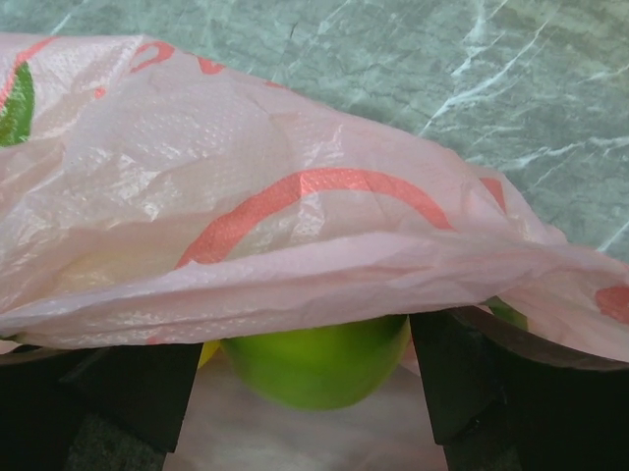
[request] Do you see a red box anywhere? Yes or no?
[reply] no
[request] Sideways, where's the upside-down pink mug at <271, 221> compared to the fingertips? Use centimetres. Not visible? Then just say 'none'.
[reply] none
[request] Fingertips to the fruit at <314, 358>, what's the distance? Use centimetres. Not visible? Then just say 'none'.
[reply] 4.3 cm
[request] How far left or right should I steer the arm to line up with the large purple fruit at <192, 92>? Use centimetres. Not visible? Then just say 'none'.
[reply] none
